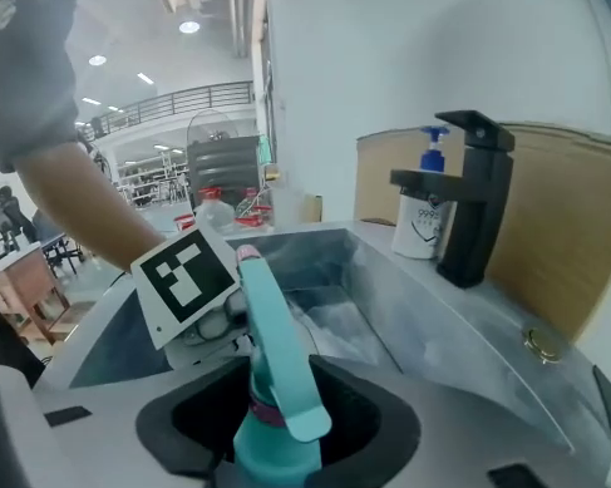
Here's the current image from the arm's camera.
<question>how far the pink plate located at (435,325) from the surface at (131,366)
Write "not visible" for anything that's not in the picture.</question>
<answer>not visible</answer>
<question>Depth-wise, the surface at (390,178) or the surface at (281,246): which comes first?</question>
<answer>the surface at (390,178)</answer>
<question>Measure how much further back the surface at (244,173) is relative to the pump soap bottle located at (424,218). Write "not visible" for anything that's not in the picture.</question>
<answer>39.8 inches</answer>
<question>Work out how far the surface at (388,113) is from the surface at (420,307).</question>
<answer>18.5 inches</answer>
